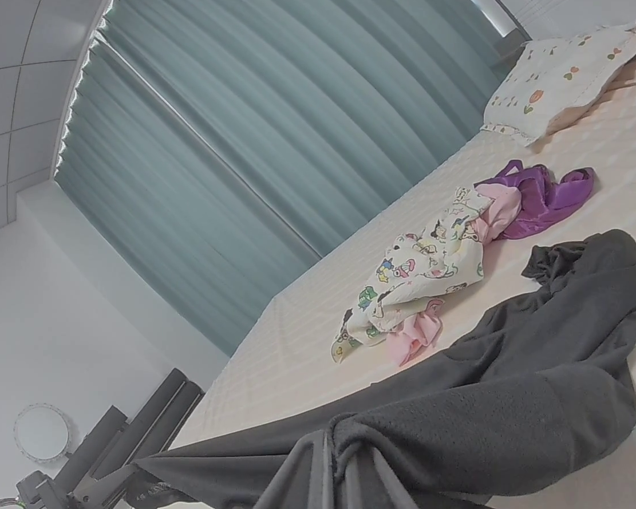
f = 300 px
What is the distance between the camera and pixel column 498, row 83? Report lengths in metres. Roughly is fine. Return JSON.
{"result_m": 1.31}

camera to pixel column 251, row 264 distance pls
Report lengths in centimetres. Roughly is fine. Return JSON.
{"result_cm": 229}

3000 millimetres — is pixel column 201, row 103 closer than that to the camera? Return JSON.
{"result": true}

